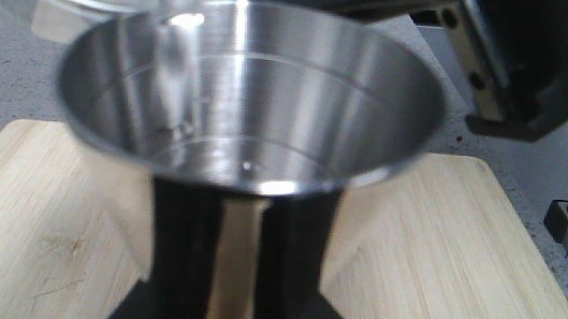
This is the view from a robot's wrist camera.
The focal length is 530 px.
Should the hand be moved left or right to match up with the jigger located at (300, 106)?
Pretty sure it's right.
